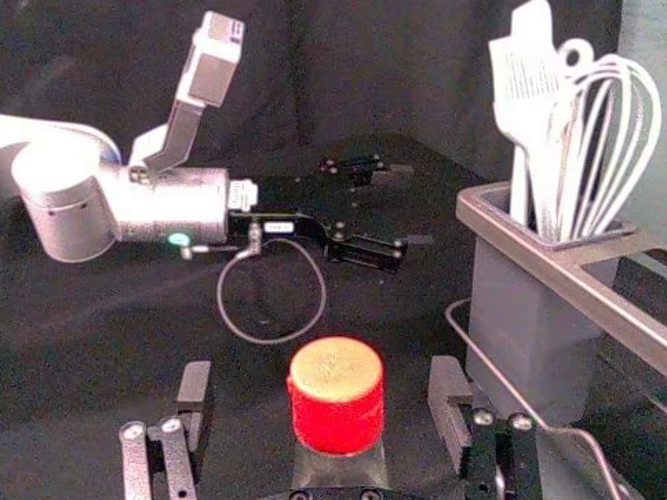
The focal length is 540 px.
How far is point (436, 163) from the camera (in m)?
0.777
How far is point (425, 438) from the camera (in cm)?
34.4
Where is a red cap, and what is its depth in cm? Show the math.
Position in the image: (335, 376)
Edges: (334, 338), (334, 453)
Size in pixels = 453 - 338 = 115 px
Real size ~ 3.4 cm
Depth = focal length * real size / size in pixels = 540 * 3.4 / 115 = 16.0 cm
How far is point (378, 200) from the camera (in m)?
0.670
